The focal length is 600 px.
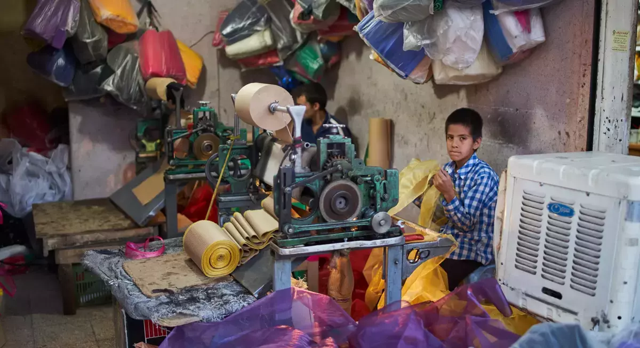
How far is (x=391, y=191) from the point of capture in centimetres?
217

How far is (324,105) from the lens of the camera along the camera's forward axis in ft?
14.3

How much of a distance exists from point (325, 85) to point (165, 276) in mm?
3101

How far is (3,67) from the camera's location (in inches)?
219

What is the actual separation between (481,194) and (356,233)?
816 millimetres

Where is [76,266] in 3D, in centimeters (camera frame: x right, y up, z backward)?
(-151, -58, -373)

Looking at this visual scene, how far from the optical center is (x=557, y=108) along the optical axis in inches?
105

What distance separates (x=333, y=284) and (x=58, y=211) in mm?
2498

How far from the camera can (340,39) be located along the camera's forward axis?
14.9 feet

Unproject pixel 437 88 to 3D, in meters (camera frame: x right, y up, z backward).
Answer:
(0.69, 0.51, -3.53)

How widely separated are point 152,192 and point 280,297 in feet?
7.87

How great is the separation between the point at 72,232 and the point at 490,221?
2.57 metres

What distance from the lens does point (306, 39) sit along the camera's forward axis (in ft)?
15.4

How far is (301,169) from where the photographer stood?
2.11 metres

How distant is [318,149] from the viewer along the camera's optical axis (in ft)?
6.89

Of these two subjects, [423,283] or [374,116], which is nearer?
[423,283]

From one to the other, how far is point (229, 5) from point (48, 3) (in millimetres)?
1534

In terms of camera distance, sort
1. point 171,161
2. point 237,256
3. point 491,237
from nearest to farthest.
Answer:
point 237,256, point 491,237, point 171,161

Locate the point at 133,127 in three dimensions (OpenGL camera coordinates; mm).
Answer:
(-1597, 396, -5121)

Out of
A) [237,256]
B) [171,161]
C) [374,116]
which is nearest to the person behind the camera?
[237,256]

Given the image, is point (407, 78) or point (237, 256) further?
point (407, 78)

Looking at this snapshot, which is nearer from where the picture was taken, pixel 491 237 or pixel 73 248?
pixel 491 237

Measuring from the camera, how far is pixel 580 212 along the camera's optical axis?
1873mm
